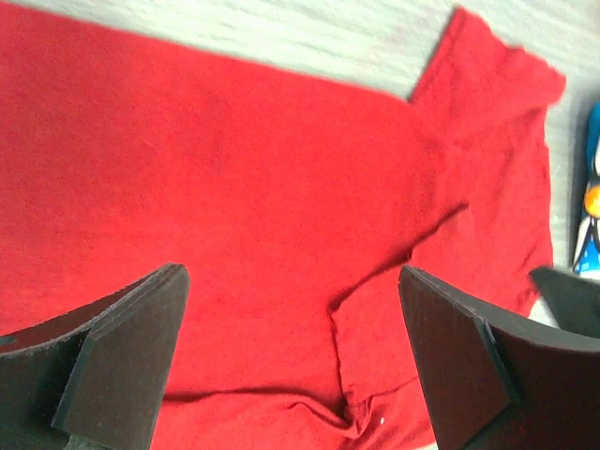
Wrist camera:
> how far away is point (181, 113) from the camera in this shot
In cm, please. Format: JSON
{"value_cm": 24}
> From the camera, how far is point (115, 354)? In cm, please. Format: JSON
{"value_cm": 9}
> How far is point (577, 345) from where the picture was taken? In cm, please. Format: JSON
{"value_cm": 7}
> Depth of point (177, 53) from the viewer? In cm, please. Format: JSON
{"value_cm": 23}
> Distance, point (439, 147) to point (181, 113)? In cm, please. Format: JSON
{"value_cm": 23}
